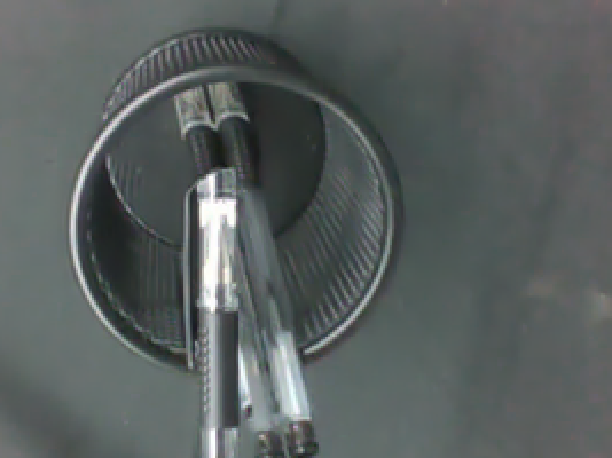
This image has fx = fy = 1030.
What is the depth value of point (x=411, y=303) in mm?
Answer: 392 millimeters
What depth does the camera see point (x=143, y=195) at in mm?
Answer: 361 millimeters
In this picture, how far from the camera is point (x=328, y=170) in mm?
Answer: 357 millimeters
